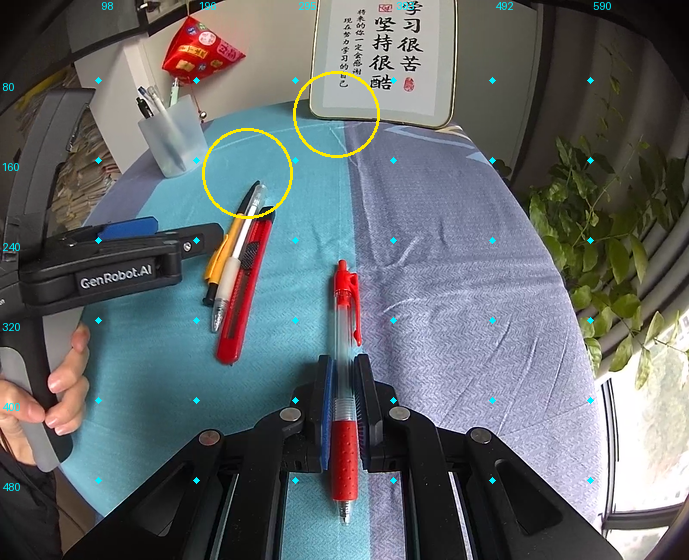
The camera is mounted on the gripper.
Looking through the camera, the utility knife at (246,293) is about 15.5 cm away.
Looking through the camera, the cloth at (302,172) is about 23.2 cm away.
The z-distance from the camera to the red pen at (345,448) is 9.0 cm.
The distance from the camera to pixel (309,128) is 29.3 cm.
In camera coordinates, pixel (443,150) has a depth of 24.4 cm.
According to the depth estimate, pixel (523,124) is 53.4 cm from the camera.
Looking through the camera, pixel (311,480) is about 9.9 cm away.
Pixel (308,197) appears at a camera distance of 20.9 cm.
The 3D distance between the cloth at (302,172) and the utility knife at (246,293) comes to 14.0 cm.
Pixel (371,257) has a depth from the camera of 16.5 cm.
